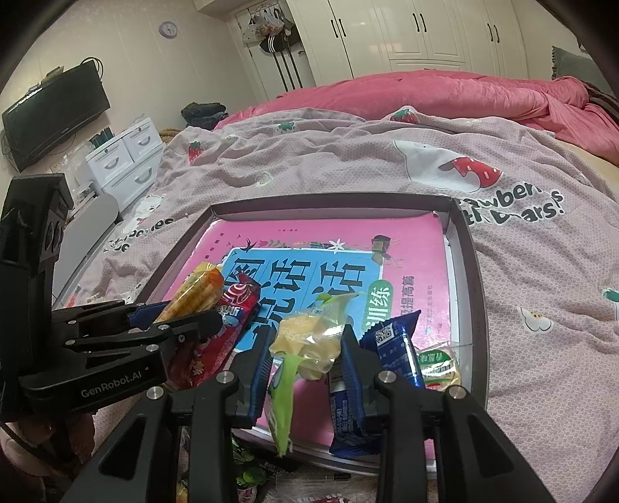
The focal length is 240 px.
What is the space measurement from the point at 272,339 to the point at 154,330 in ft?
0.232

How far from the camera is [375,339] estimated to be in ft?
0.376

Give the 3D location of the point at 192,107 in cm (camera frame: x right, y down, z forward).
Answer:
(-103.7, -148.0, 159.2)

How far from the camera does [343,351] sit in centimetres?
9.9

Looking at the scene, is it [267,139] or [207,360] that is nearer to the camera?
[207,360]

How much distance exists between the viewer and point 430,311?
156 mm

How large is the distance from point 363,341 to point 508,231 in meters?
0.194

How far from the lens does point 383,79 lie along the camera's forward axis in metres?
0.539

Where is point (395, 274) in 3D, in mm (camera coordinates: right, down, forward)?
(73, 3, 188)

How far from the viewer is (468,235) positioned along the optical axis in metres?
0.157

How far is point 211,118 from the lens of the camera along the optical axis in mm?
1630

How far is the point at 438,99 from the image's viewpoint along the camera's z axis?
41.2 centimetres

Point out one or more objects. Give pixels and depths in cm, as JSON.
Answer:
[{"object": "green-wrapped snack", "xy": [306, 341], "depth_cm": 10.4}]

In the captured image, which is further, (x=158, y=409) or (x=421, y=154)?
(x=421, y=154)

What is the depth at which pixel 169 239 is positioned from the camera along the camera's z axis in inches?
12.51

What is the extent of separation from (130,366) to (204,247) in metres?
0.226

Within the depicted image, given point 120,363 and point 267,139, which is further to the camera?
point 267,139

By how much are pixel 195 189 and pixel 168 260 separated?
20.2 centimetres
